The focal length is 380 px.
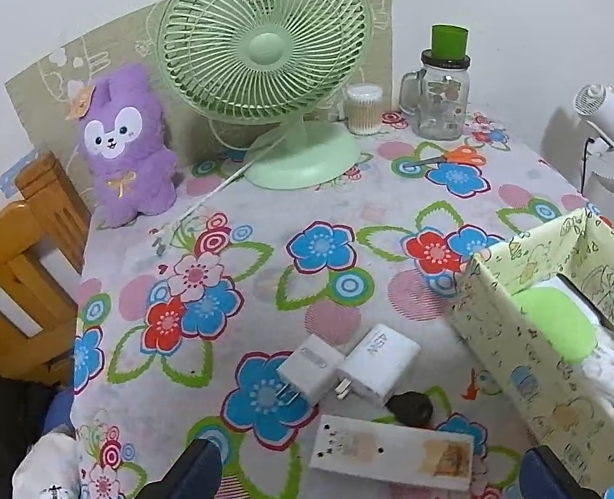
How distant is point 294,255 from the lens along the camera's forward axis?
0.425 m

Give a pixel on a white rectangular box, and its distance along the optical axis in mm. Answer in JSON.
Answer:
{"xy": [393, 456], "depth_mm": 238}

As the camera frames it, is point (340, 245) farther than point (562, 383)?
Yes

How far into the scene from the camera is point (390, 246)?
1.356 ft

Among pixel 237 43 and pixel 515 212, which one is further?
pixel 515 212

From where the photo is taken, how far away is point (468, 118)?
0.622 meters

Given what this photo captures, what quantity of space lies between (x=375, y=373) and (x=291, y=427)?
85 mm

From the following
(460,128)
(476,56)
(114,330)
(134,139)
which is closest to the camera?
(114,330)

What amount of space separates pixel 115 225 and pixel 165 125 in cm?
17.3

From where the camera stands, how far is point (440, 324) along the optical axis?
1.097 ft

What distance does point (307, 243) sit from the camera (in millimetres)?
436

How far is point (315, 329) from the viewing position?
35.2 centimetres

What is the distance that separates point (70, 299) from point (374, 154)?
2.083 feet

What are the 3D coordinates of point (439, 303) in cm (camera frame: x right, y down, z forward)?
(12.9, 5.1, 35.1)

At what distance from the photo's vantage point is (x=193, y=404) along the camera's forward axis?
1.036ft

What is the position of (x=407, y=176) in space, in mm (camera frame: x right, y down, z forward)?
(133, -104, 503)

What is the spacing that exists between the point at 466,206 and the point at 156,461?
447 mm

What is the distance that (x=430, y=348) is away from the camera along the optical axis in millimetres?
318
